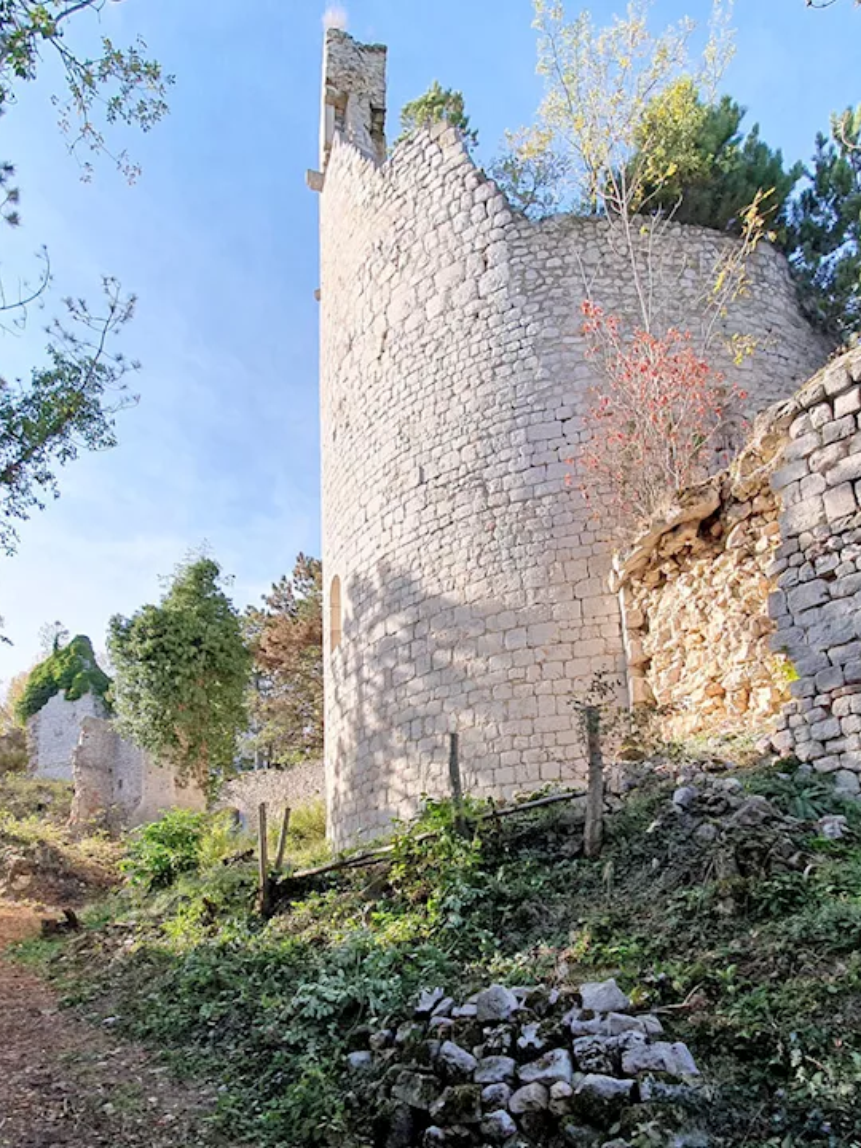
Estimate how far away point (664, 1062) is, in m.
3.934
